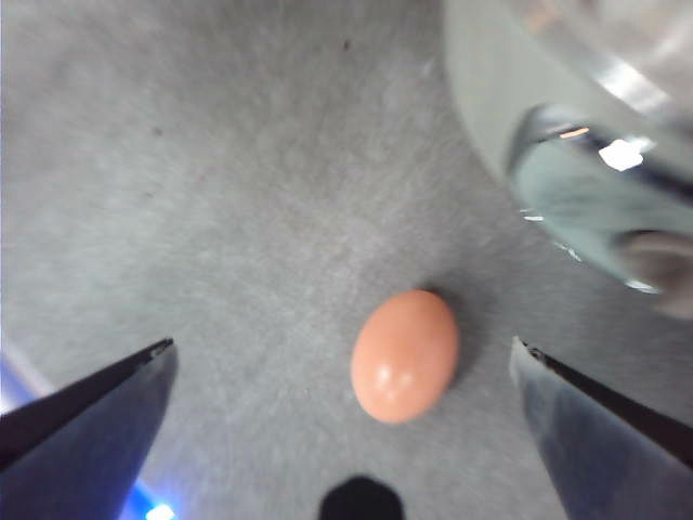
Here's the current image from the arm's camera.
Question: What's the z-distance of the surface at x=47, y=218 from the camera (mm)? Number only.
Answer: 300

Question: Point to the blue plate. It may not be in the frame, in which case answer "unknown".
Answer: unknown

